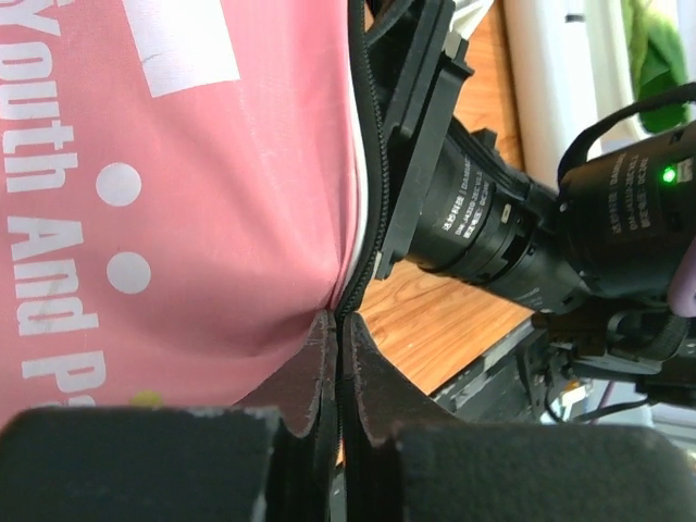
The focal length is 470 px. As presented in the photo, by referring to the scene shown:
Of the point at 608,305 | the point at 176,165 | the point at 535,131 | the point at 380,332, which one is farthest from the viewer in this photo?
the point at 535,131

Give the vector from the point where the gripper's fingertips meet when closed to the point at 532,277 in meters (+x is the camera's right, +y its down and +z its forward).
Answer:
(0.079, -0.012, 0.046)

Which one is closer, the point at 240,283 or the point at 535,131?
the point at 240,283

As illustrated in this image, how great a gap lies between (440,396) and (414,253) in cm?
17.9

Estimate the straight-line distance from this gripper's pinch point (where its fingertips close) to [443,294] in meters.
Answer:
0.203

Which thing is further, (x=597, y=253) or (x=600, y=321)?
(x=600, y=321)

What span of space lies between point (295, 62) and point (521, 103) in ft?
1.116

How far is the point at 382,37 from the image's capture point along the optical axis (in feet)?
0.494

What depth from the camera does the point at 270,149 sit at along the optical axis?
144 mm

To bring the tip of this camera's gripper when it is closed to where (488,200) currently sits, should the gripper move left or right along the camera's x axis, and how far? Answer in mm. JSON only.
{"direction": "right", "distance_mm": 57}

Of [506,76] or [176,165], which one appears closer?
[176,165]

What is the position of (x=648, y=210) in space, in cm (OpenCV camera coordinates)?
(9.4, -1.6, 14.7)

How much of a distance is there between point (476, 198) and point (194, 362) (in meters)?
0.116

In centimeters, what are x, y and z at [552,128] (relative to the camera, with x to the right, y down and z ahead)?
(17.9, -11.5, 41.1)

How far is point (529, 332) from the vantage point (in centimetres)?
43.4

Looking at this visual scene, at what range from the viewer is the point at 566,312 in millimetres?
214

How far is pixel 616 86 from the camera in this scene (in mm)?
467

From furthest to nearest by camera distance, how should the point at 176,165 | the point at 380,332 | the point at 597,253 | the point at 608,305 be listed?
the point at 380,332
the point at 608,305
the point at 597,253
the point at 176,165

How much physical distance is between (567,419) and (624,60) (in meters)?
0.362

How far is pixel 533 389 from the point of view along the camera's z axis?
418 mm

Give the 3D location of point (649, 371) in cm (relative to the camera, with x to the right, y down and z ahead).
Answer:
(16.6, 6.1, 25.7)

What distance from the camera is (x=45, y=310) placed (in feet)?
0.459

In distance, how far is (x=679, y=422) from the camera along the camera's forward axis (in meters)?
0.598

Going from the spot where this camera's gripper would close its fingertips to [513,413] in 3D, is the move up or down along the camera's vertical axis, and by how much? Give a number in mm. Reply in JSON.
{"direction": "down", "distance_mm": 112}

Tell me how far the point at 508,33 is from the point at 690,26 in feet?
1.155

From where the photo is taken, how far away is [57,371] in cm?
14.1

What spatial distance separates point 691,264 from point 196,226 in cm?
14.5
